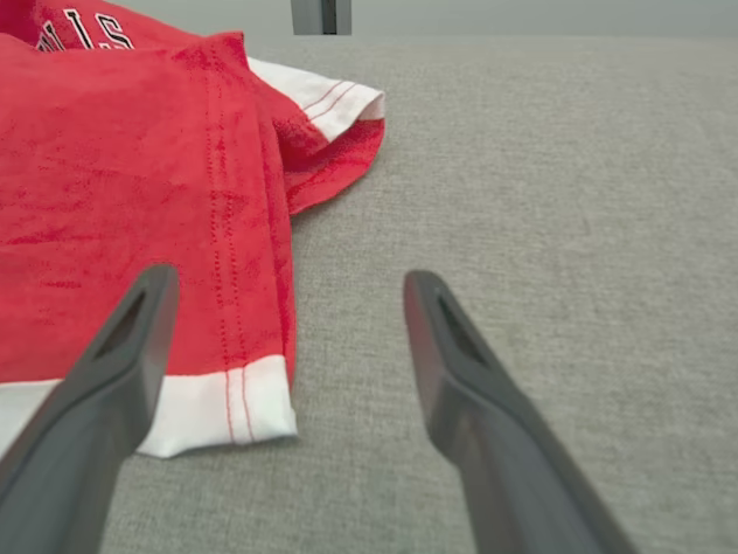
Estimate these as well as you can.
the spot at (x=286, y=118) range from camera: 213mm
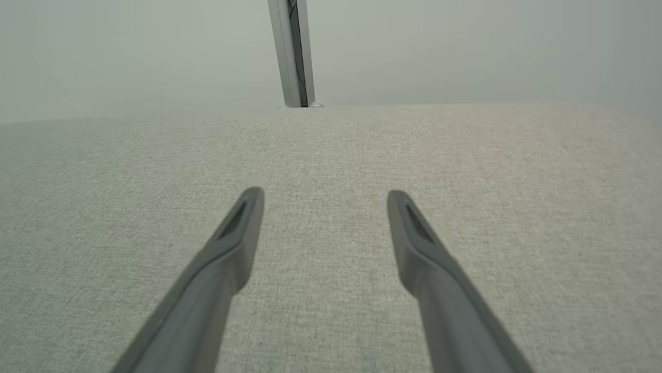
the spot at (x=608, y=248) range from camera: 196mm
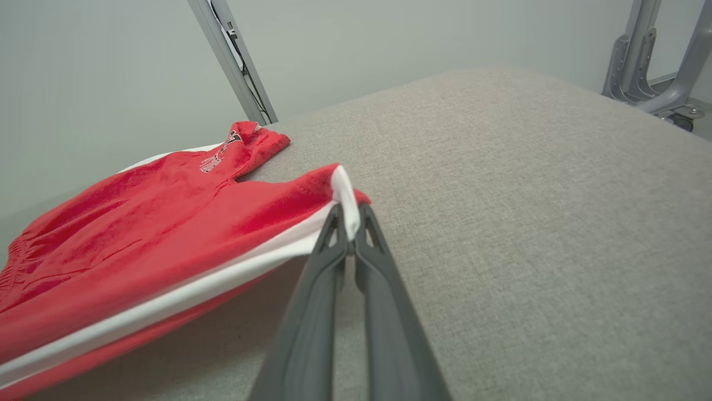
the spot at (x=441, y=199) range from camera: 200mm
